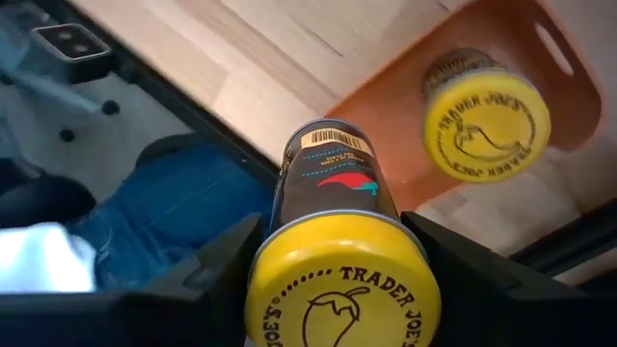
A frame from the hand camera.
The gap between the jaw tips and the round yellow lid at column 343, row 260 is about 42mm.
